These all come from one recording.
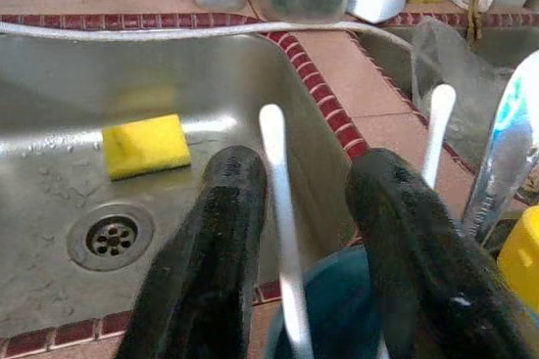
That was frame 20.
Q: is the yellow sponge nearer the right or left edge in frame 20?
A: left
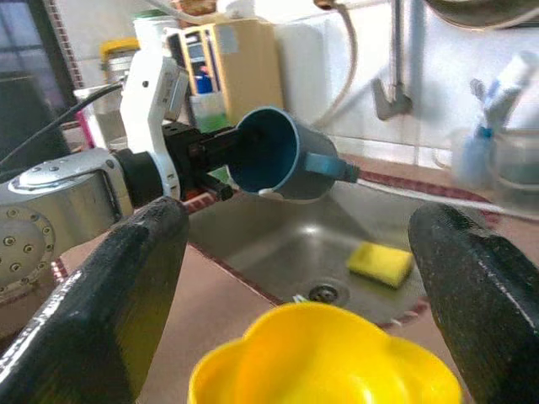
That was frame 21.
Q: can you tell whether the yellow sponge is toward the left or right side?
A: right
